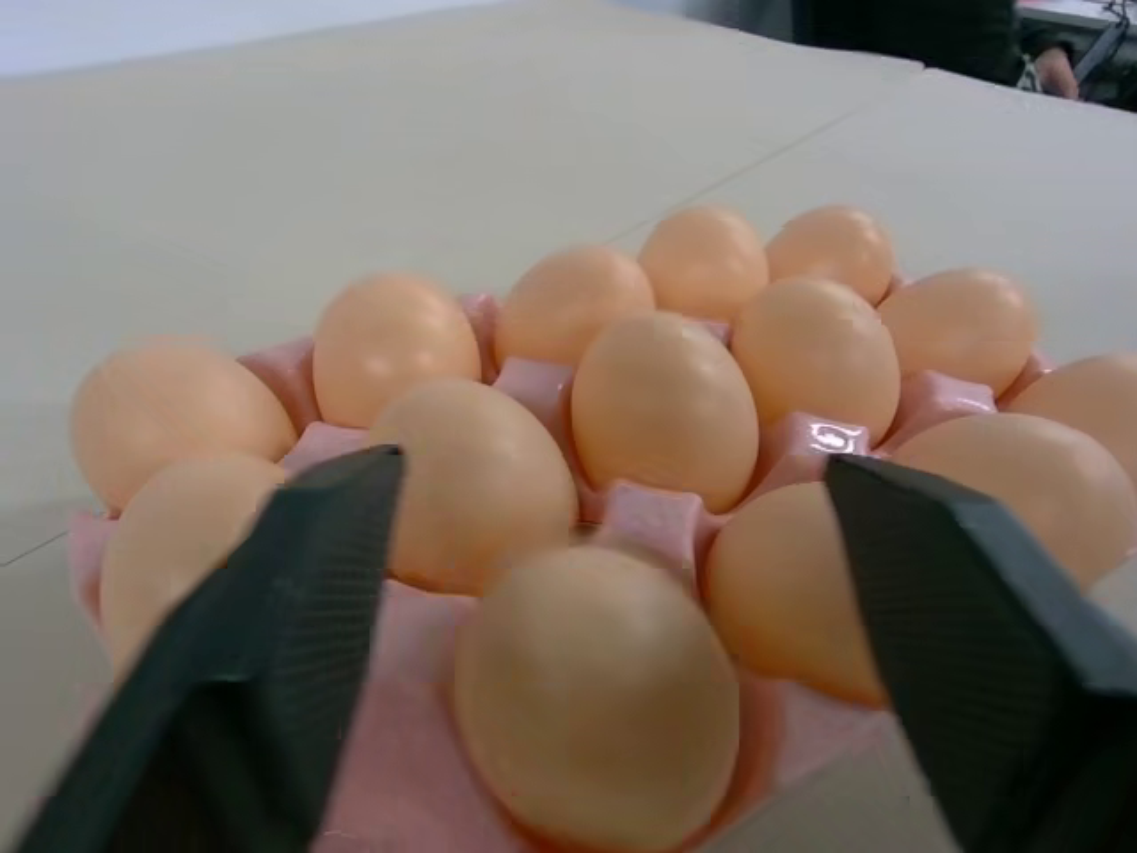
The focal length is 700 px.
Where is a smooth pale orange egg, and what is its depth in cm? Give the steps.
Position in the image: (665, 418)
Edges: (572, 387), (758, 426)
Size in pixels = √((758 - 572)² + (426 - 387)²) = 190 px
Actual size ≈ 3.8 cm
Depth = focal length × actual size / size in pixels = 700 × 3.8 / 190 = 14.0 cm
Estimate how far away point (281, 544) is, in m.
0.069
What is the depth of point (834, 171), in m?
0.402
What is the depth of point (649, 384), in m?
0.132
